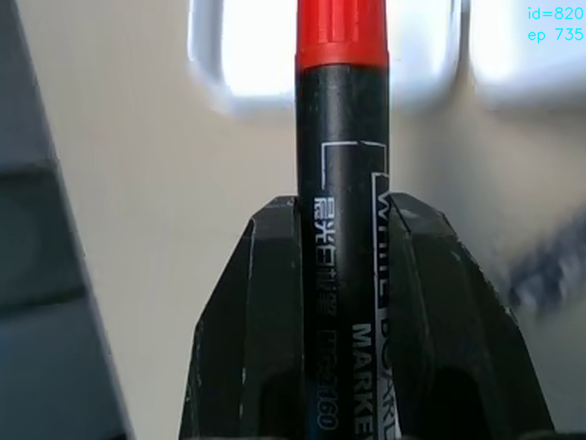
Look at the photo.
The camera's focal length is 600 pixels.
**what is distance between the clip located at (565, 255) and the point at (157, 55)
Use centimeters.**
around 15.2 centimeters

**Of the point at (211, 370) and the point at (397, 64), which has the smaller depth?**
the point at (211, 370)

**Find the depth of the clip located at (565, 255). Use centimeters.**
around 19.0 centimeters

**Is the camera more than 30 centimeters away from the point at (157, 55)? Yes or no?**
no

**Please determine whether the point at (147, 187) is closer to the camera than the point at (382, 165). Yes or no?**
no

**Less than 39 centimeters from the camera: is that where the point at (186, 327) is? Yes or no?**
yes

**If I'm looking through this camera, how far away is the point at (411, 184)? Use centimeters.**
around 20.0 centimeters

